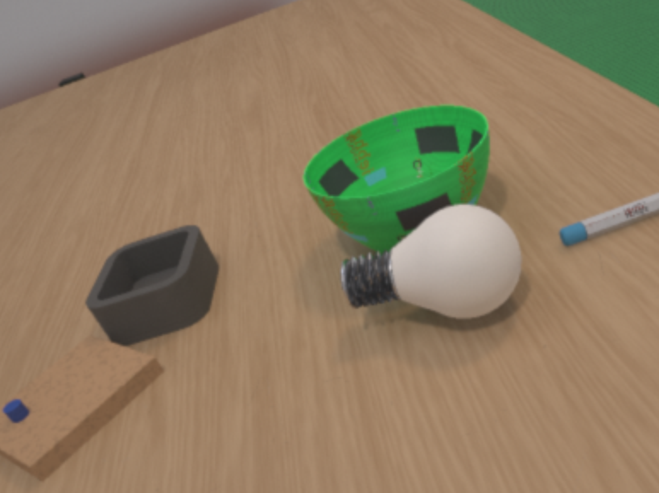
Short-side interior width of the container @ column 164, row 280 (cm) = 5.0 cm
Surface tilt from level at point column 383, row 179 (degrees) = 60°
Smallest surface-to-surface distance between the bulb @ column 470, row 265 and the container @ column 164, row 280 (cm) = 10.8 cm
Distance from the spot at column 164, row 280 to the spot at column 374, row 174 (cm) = 15.2 cm
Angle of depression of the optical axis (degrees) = 28°
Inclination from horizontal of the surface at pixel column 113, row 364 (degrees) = 0°
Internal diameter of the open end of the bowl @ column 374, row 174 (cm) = 10.6 cm
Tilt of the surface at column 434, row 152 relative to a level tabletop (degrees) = 65°
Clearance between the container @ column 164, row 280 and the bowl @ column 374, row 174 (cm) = 8.2 cm
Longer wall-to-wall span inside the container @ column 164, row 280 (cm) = 6.0 cm
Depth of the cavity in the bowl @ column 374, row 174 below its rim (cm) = 4.9 cm
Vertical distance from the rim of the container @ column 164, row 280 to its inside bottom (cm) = 2.3 cm
